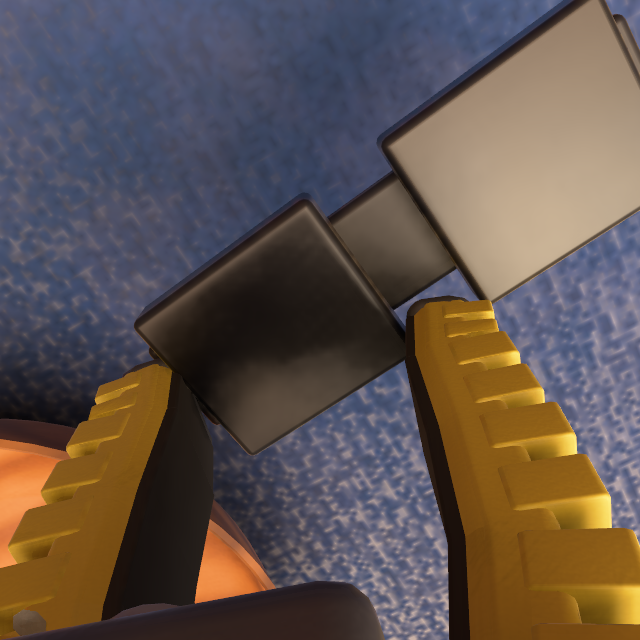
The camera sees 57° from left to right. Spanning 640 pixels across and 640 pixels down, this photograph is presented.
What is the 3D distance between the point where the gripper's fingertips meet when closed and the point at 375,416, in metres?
0.109

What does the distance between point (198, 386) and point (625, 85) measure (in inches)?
4.37

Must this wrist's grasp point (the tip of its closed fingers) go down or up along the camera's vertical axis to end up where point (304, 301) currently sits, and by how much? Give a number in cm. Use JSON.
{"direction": "up", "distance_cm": 2.1}

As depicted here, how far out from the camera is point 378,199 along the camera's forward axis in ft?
0.434

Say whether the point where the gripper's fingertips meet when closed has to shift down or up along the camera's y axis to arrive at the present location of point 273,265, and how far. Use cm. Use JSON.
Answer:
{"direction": "up", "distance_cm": 2.9}

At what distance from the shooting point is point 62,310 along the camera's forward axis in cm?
21.9

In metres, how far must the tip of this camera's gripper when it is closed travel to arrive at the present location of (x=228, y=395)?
0.018

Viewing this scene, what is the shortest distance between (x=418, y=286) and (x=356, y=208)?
0.079 ft

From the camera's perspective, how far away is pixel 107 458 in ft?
0.354

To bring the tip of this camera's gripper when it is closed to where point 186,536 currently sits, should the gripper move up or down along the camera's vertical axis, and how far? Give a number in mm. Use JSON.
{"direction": "down", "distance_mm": 25}

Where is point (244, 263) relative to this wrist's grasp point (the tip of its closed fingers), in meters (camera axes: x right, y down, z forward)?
(-0.013, -0.029, -0.014)

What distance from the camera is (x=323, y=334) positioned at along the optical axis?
0.440 feet

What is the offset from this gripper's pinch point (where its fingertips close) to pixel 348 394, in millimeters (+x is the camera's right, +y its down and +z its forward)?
(11, 1, -1)

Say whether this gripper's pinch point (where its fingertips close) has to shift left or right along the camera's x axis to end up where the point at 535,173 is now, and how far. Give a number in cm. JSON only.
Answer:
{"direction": "right", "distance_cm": 4.9}

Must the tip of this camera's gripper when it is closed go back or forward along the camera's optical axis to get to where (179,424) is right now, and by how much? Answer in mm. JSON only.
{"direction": "back", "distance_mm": 19}

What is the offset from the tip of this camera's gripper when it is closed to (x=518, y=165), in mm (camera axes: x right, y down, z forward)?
(45, -49, -20)

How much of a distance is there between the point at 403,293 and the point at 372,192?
0.025 metres

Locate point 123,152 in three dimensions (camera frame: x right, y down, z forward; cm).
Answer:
(-6.6, -5.6, 19.7)

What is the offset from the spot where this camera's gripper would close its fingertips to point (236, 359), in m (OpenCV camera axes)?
(-0.016, -0.008, -0.006)

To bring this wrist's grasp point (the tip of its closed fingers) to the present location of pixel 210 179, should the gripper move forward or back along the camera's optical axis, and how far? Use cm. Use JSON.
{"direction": "forward", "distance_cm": 6.1}
